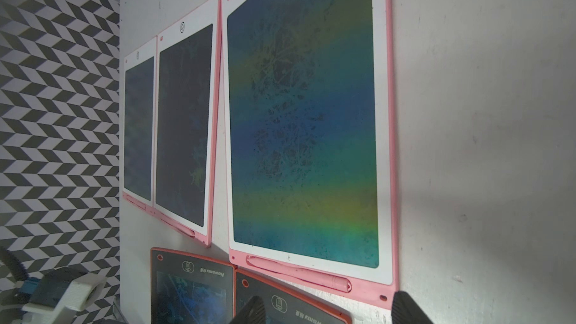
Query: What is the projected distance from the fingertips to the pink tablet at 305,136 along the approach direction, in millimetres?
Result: Around 113 mm to go.
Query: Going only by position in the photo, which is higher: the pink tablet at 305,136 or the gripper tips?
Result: In the photo, the pink tablet at 305,136 appears higher than the gripper tips.
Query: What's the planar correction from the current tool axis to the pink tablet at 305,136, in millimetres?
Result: Go 3 mm left and 40 mm up.
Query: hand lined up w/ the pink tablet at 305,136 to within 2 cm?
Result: No.
